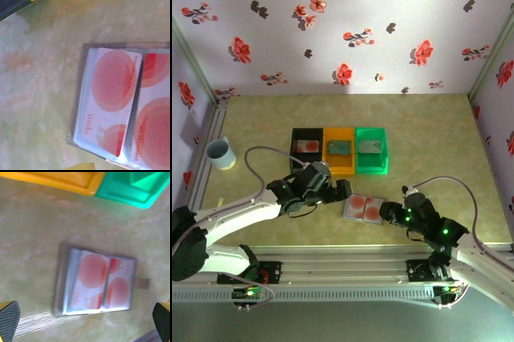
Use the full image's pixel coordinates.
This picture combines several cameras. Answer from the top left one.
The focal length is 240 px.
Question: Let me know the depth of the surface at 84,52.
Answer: Approximately 24.7 centimeters

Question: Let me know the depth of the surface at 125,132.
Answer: Approximately 18.9 centimeters

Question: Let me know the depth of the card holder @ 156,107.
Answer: Approximately 16.9 centimeters

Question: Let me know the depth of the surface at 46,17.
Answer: Approximately 33.0 centimeters

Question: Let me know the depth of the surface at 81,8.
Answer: Approximately 27.3 centimeters

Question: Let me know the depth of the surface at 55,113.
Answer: Approximately 28.6 centimeters

